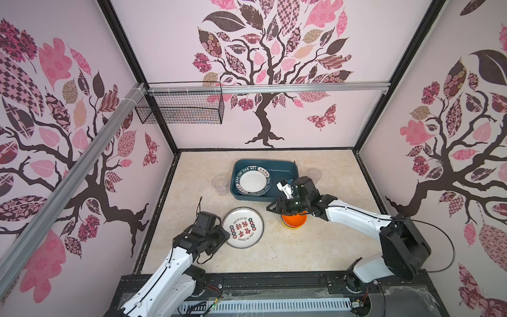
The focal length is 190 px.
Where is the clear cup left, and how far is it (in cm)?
(220, 181), 104.7 cm
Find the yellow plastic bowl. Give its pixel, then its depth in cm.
(290, 227), 84.9 cm
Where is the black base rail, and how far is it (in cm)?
(414, 293), 73.8 cm
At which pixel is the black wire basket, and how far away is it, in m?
(151, 108), 0.996 m
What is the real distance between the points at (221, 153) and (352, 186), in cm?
80.7
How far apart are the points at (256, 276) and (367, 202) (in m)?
0.658
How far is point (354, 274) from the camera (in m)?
0.651
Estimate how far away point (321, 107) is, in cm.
106.4
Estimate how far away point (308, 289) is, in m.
0.750
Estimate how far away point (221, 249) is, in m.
0.854
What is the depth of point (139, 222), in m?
0.924
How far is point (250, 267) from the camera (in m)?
0.809
